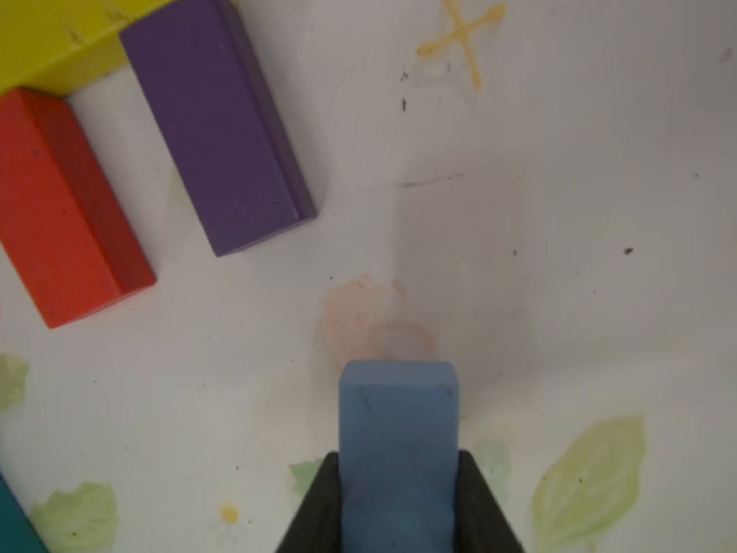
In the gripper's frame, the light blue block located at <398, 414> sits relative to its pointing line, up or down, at 2.5 cm up.
